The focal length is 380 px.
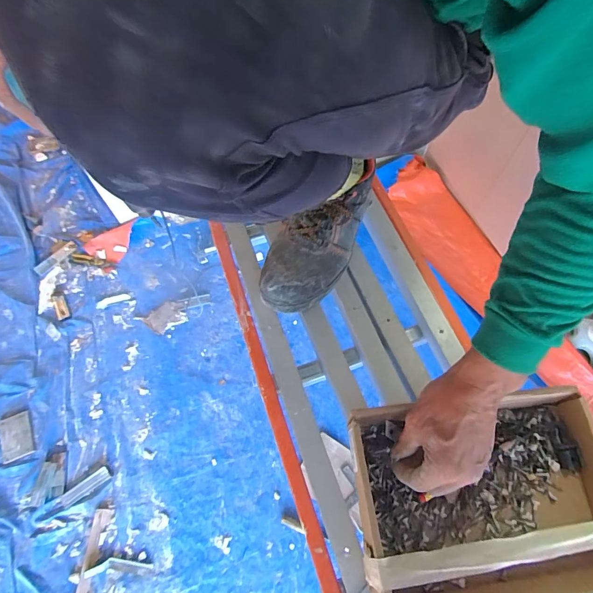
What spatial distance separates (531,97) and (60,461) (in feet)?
6.08

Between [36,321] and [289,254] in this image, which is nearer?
[289,254]

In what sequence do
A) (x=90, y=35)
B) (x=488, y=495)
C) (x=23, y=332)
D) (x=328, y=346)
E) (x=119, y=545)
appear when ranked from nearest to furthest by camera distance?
(x=90, y=35)
(x=488, y=495)
(x=328, y=346)
(x=119, y=545)
(x=23, y=332)

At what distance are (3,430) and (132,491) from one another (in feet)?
1.97

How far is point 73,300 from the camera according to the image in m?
1.87

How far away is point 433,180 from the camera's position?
210.9 centimetres

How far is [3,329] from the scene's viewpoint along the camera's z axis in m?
1.79

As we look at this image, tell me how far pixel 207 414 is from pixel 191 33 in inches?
62.18

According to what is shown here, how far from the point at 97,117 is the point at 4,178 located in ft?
8.45

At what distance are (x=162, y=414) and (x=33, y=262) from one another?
106.0 cm

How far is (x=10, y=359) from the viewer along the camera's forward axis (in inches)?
67.16

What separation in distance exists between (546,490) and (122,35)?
565mm

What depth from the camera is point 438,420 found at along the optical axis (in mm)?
348

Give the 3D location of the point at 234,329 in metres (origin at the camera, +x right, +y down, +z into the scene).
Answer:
(-0.284, 0.158, 1.774)

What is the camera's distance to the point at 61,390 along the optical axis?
65.27 inches

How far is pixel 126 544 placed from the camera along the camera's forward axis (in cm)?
137.0

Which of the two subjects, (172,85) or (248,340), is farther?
(248,340)

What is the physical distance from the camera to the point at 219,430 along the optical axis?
156.1cm

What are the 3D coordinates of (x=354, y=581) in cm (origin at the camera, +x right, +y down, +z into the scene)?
(6.4, 31.1, 40.2)

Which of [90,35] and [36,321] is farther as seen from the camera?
[36,321]

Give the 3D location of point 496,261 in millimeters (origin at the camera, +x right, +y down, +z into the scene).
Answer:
(1058, -182, 1923)

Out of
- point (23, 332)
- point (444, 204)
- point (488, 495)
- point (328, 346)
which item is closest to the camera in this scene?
point (488, 495)

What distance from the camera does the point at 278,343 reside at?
53.0 centimetres
